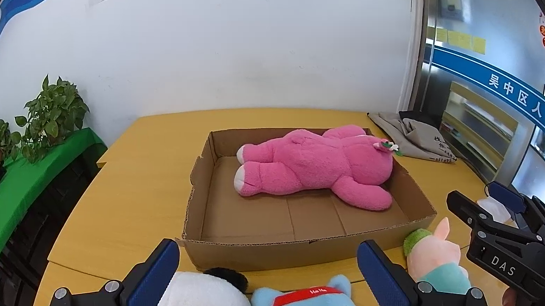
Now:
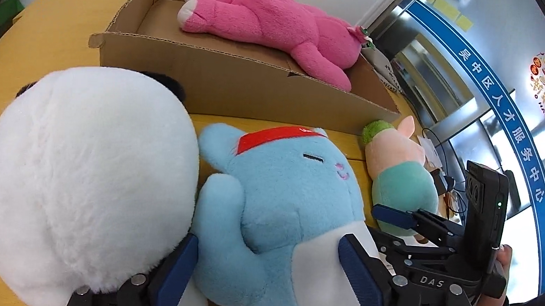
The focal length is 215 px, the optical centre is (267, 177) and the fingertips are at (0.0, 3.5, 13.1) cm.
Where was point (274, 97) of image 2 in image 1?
[308, 254]
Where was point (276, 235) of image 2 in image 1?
out of view
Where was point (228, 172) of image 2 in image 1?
out of view
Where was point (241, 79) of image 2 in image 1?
[279, 253]
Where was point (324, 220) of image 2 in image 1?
out of view
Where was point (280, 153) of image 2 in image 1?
out of view
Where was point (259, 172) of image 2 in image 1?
out of view
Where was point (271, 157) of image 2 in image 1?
out of view
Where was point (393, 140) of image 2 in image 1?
[428, 249]
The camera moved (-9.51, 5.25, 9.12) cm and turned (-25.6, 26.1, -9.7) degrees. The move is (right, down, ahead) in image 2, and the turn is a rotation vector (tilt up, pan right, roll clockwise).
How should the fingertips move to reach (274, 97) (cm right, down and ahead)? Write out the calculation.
Match in image 1: (308, 254)
Lens distortion: small
With the camera's turn undone = (308, 254) rotated by (25.6, -26.1, 9.7) degrees = (202, 151)
Disparity in x = 202 - 274 = -72 px
Pixels from centre = 202 - 267 = -65 px
Depth = (focal length * move right - pixels from centre * move ahead) / disparity = (215 * (-9.51) - (-65) * 9.12) / (-72) = (-2044.65 - (-592.8)) / (-72) = -1451.85 / (-72) = 20.2 cm
Right of the camera ≈ 0.7 cm
Down from the camera ≈ -7.9 cm
From the fingertips = (right, down, depth) - fingertips = (0.7, -7.9, 20.2) - (0.0, 3.5, 13.1) = (0.7, -11.4, 7.1) cm
Between the fingers? no
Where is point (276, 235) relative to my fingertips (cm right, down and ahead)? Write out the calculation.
Match in image 1: out of view, so can't triangulate
Estimated depth ≈ 11.1 cm
Right of the camera = (x - centre x) * depth / focal length = (276 - 267) * 11.1 / 215 = 0.5 cm
Down from the camera = (y - centre y) * depth / focal length = (235 - 177) * 11.1 / 215 = 3.0 cm
From the fingertips = (right, down, depth) - fingertips = (0.5, 3.0, 11.1) - (0.0, 3.5, 13.1) = (0.5, -0.5, -2.0) cm
Between the fingers? yes
